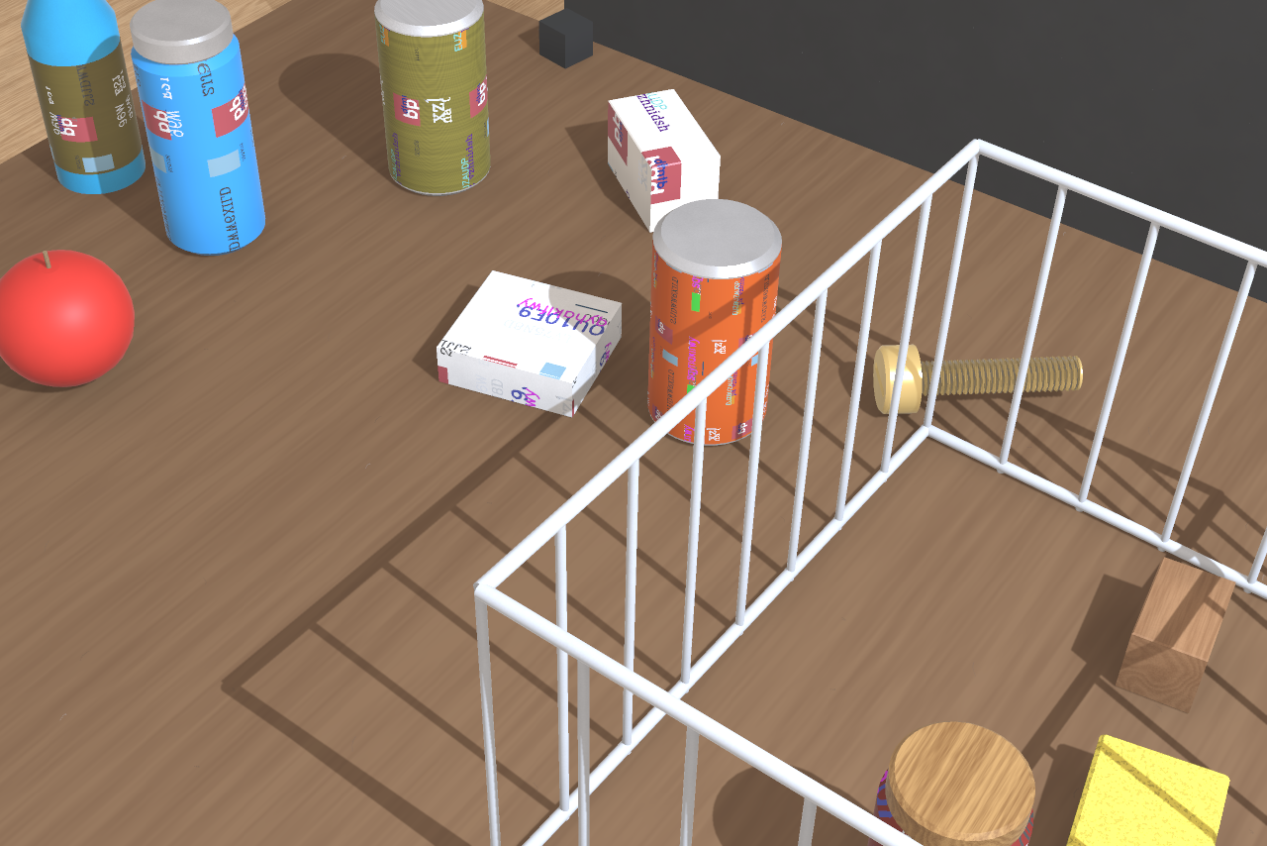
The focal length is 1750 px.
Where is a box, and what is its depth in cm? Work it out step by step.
Location: (660, 154)
Edge pixels: (616, 178), (700, 126)
Span in pixels = √((700 − 616)² + (178 − 126)²) = 99 px
Real span ≈ 6.5 cm
Depth = focal length × real span / span in pixels = 1750 × 6.5 / 99 = 114.9 cm
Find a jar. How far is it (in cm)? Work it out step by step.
Location: (198, 125)
Edge pixels: (147, 134), (249, 118)
Span in pixels = √((249 − 147)² + (134 − 118)²) = 103 px
Real span ≈ 5.9 cm
Depth = focal length × real span / span in pixels = 1750 × 5.9 / 103 = 100.2 cm
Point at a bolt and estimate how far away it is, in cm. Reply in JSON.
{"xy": [967, 376], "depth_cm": 96.3}
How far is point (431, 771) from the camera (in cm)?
79.2
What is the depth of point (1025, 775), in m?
0.663
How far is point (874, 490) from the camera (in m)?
0.923
